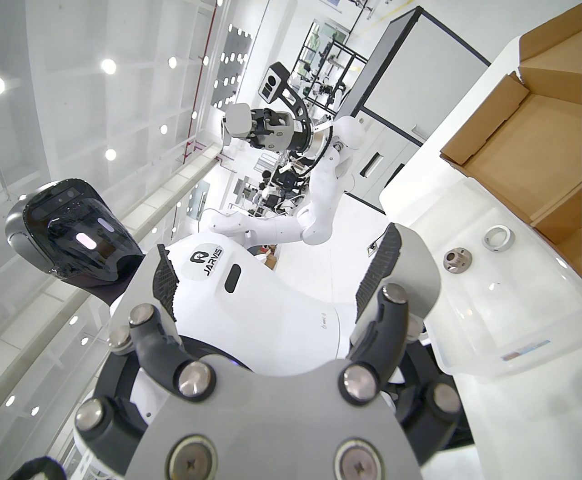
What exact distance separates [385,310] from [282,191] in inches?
141.89

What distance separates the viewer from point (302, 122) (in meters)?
0.409

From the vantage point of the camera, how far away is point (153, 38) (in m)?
3.720

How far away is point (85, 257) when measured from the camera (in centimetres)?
40.3

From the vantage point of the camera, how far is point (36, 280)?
327.9 centimetres

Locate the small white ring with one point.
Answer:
(498, 237)

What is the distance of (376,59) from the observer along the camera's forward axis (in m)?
0.865

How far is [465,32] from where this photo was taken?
81.73 inches

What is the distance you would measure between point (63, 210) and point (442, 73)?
1209mm

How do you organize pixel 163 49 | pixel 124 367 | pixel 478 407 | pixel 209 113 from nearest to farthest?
1. pixel 124 367
2. pixel 478 407
3. pixel 163 49
4. pixel 209 113

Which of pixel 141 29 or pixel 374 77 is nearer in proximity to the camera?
pixel 374 77

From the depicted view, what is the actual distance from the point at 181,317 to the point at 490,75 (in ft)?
3.165

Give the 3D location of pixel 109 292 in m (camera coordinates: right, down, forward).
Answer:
(-0.351, 0.121, 0.443)

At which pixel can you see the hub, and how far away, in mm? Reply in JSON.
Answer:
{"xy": [457, 262], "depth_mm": 420}

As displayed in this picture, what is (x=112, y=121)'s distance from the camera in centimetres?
374.4

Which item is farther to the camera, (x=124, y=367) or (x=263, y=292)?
(x=263, y=292)

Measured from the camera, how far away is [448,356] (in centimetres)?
37.6

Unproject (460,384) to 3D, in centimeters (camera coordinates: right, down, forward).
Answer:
(30.7, 25.6, 34.0)

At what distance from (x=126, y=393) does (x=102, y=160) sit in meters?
5.120
